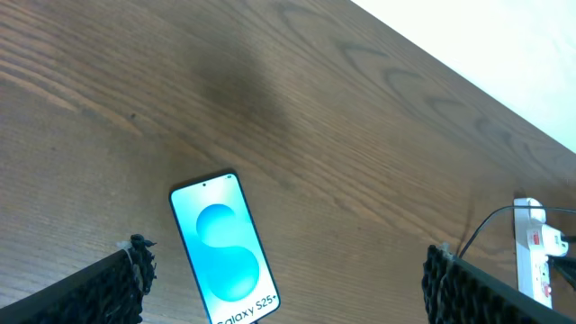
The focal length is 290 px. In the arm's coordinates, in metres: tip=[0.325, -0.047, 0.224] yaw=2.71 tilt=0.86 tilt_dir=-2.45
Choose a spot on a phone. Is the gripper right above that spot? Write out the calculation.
Phone: at (219, 234)
Spot straight below the gripper: (186, 254)
Error right in the image ≈ 0.030 m
Error up in the image ≈ 0.021 m
Image right, in the arm's axes = (cos(yaw), sin(yaw)) = (cos(2.71), sin(2.71)) = (-0.908, 0.418)
Image up, in the arm's axes = (-sin(yaw), cos(yaw)) = (-0.418, -0.908)
Move = error right × image right + error up × image up = 0.030 × (-0.908, 0.418) + 0.021 × (-0.418, -0.908) = (-0.036, -0.007) m
Goal = tip + move = (0.325, -0.047) + (-0.036, -0.007) = (0.289, -0.054) m
Length of the move = √((-0.036)² + (-0.007)²) = 0.037 m
Lined up (within 0.02 m)? 0.037 ≥ 0.02, so no
